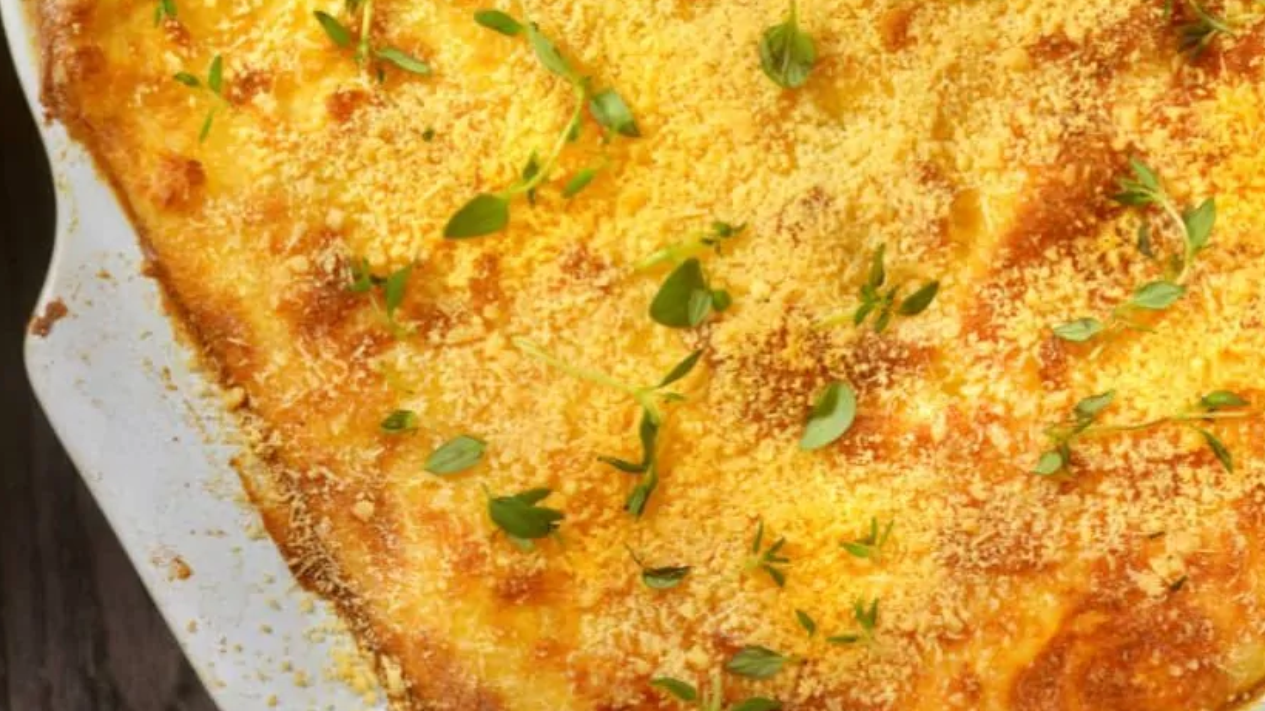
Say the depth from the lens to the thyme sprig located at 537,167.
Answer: 0.381 meters
